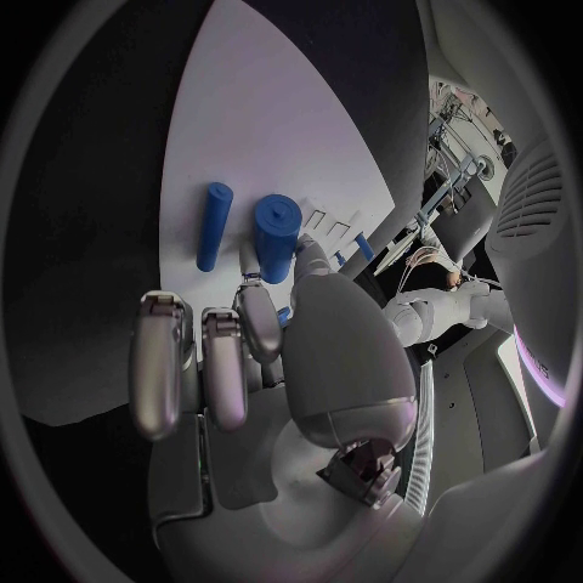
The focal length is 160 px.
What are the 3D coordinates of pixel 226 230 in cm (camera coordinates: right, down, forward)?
(-4.5, -3.6, 11.3)

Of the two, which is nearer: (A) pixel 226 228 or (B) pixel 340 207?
(A) pixel 226 228

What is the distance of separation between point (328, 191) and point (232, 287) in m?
0.129

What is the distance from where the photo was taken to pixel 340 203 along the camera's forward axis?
0.174 m

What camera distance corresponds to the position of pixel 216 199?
7.5 centimetres

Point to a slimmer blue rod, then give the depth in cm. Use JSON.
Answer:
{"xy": [213, 226], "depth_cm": 8.5}

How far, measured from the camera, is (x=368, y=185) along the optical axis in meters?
0.177

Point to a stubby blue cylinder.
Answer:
[277, 237]

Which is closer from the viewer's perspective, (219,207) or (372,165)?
(219,207)

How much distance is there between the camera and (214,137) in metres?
0.062

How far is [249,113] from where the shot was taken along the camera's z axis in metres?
0.063

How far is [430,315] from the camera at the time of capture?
1.003ft

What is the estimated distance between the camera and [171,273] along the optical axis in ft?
0.349

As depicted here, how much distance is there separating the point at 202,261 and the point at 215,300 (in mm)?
80

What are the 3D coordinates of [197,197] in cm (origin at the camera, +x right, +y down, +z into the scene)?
(-5.2, -4.3, 8.0)

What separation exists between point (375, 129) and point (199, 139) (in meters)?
0.153

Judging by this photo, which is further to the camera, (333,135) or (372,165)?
(372,165)

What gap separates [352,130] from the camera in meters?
0.103
